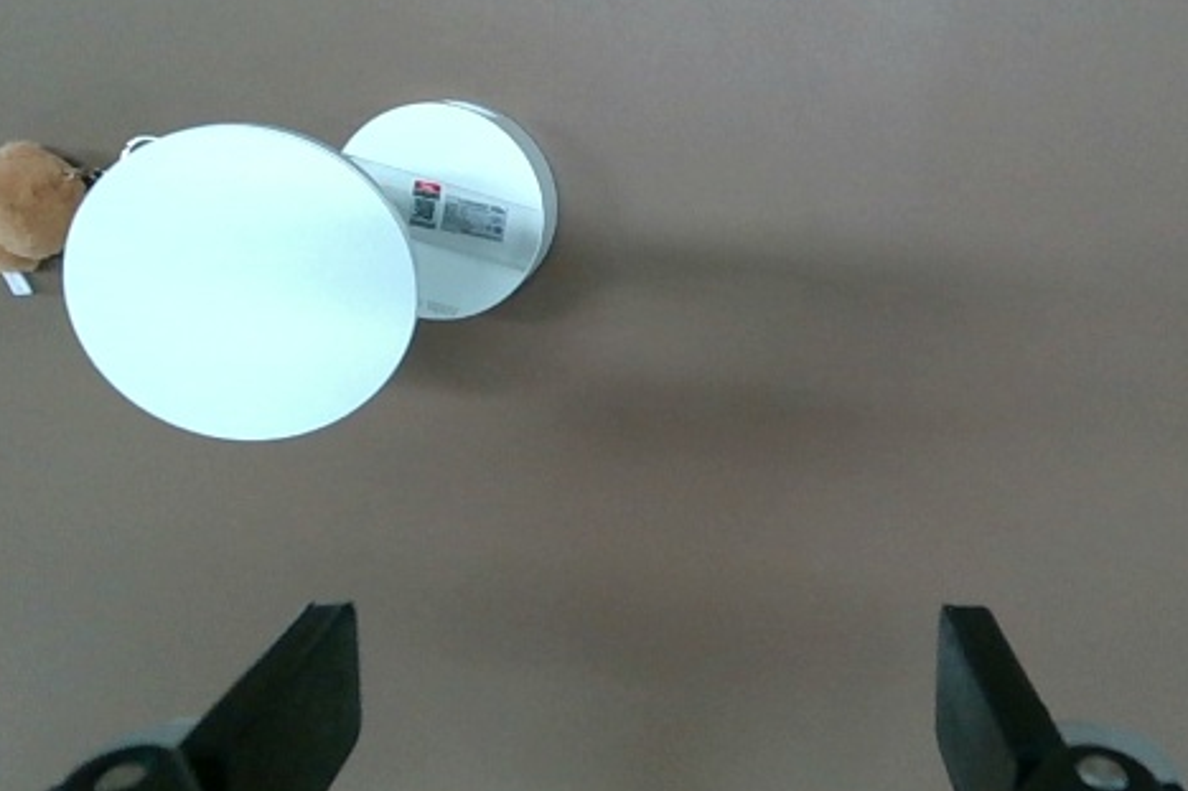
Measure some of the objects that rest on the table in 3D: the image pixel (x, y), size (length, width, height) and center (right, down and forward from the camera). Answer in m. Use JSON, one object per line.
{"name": "white round lamp", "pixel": [230, 281], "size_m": [0.132, 0.114, 0.220], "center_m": [-0.101, -0.073, 0.460]}

